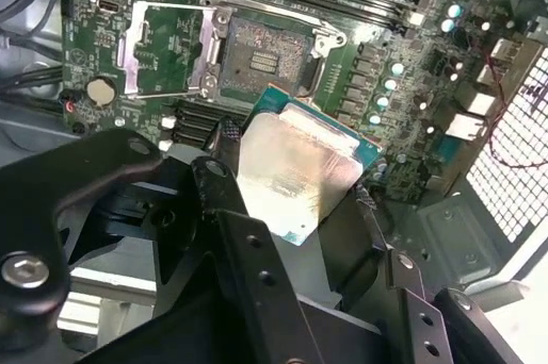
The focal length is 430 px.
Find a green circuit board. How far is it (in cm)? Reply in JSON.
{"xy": [376, 79], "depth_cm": 30.8}
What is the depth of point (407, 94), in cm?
31.5
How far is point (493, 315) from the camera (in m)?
0.24
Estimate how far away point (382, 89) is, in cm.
31.3
